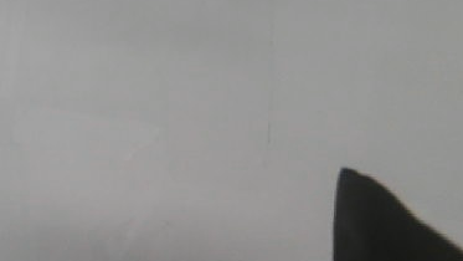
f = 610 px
**From the wrist camera view, how far is the whiteboard near (114, 22) from the fingertips?
(1) 20.9 cm
(2) 6.8 cm
(3) 9.9 cm
(4) 14.4 cm**
(1)

